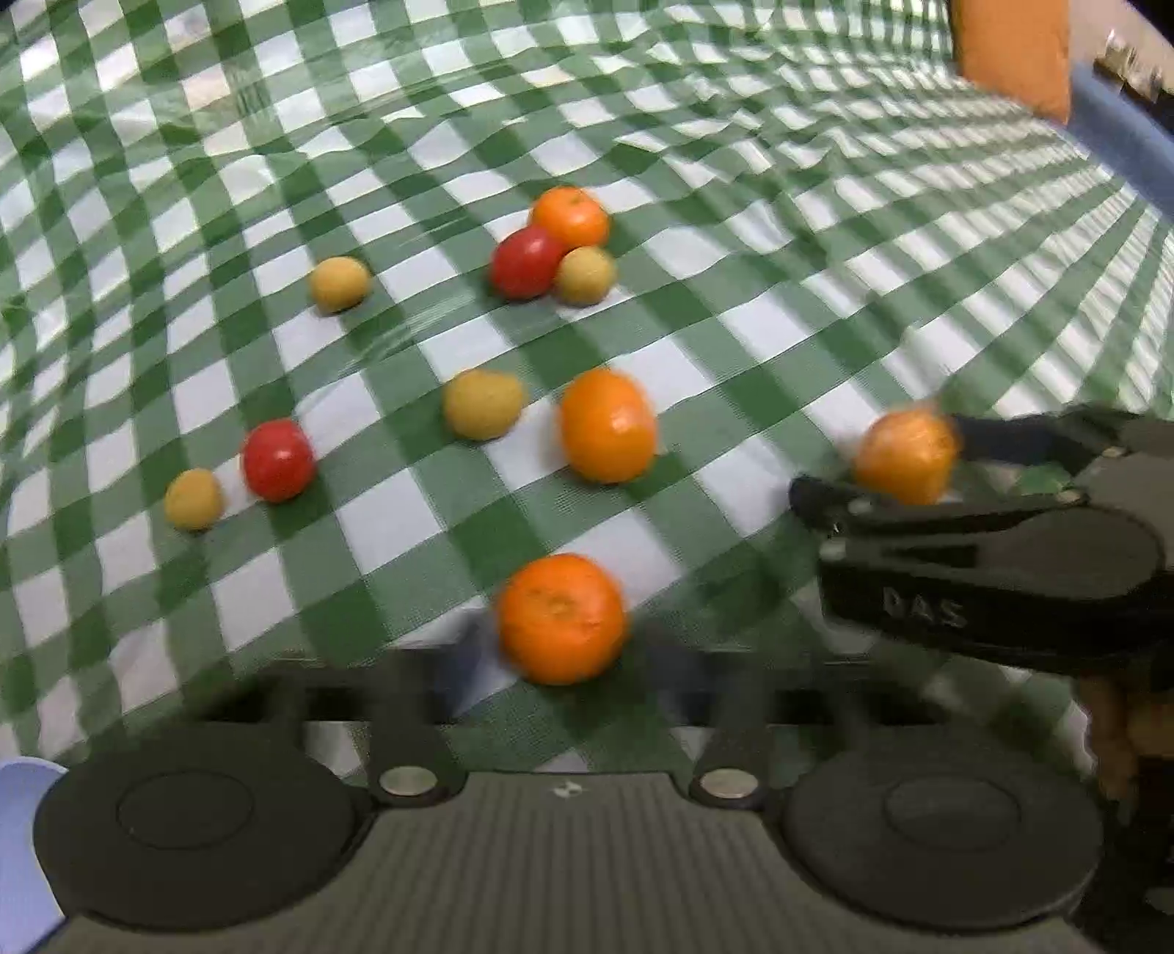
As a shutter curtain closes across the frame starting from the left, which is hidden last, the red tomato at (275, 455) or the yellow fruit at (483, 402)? The yellow fruit
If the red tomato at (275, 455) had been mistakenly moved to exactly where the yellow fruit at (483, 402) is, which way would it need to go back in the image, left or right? Left
